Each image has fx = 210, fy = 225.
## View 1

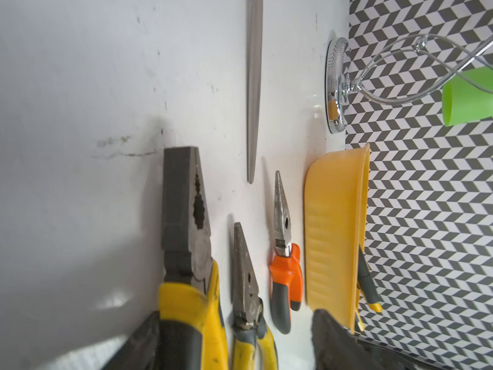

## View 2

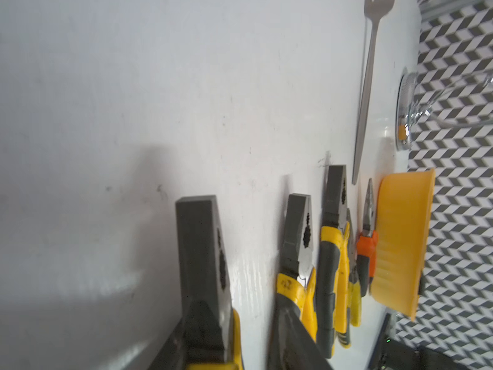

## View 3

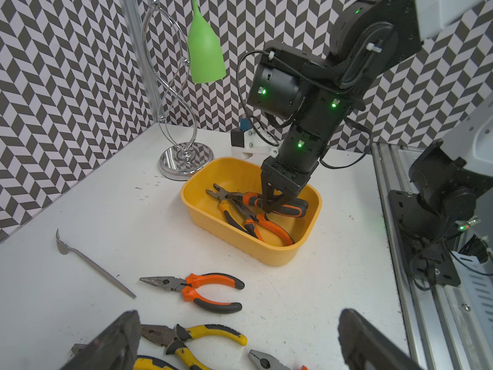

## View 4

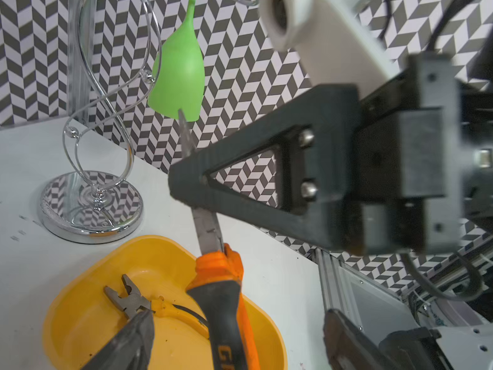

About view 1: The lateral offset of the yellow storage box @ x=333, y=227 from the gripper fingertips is 5.1 inches right.
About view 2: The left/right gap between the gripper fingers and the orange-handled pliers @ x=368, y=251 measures 7.3 inches right.
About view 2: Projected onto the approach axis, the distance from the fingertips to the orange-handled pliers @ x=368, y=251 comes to 6.3 inches.
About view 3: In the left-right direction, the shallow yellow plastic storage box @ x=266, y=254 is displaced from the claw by 2.3 inches right.
